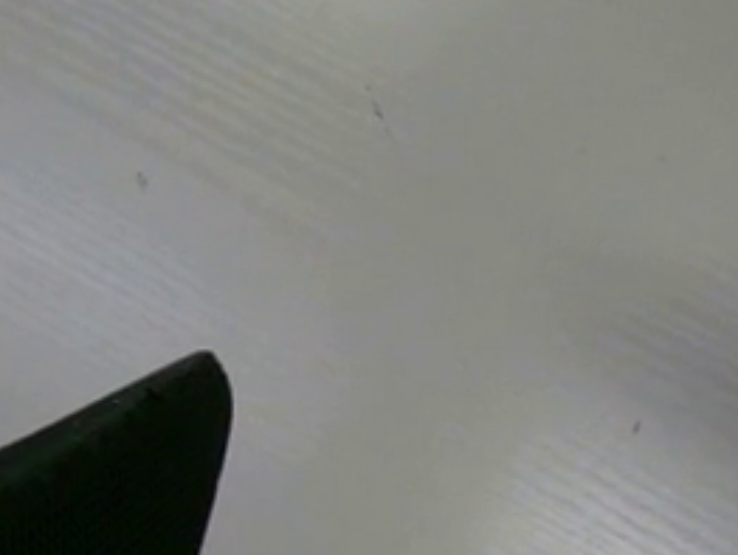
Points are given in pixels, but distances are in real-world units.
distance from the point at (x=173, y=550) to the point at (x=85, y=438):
3 cm
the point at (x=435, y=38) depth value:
30 cm
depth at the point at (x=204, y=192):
33 cm
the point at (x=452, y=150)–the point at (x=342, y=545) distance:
12 cm
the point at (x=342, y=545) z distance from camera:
34 cm
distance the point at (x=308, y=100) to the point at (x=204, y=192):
4 cm
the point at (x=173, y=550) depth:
14 cm
